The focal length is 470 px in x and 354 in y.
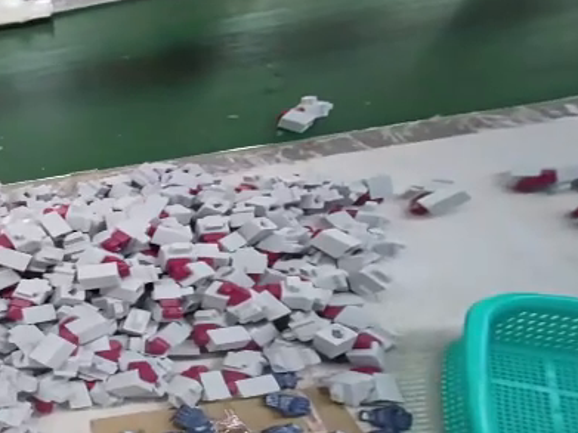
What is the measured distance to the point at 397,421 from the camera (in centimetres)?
35.3

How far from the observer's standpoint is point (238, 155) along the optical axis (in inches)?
20.83

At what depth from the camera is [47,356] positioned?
0.247 m

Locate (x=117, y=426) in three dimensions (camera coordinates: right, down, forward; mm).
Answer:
(-78, 172, 286)

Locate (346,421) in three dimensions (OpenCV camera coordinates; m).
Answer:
(0.046, 0.167, 0.348)

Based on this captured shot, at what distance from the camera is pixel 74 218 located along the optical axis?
32.6 cm

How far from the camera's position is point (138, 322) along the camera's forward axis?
1.052 ft

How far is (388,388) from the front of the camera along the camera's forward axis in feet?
1.197

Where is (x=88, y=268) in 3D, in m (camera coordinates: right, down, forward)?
(-0.099, 0.032, 0.292)

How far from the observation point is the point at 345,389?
1.136 feet

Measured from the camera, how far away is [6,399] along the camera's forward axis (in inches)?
9.17

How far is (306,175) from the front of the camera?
1.647ft
